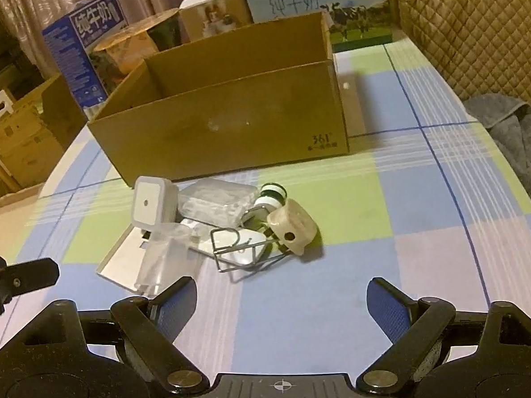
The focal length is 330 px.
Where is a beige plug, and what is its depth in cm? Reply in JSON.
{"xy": [291, 228], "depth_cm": 29.5}
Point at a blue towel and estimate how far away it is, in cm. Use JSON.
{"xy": [516, 134], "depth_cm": 65.8}
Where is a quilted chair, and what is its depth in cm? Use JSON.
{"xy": [466, 23], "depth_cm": 63.1}
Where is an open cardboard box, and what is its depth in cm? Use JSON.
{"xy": [229, 130], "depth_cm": 39.2}
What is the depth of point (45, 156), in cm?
115.0
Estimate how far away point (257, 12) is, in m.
0.567
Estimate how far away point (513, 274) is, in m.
0.243
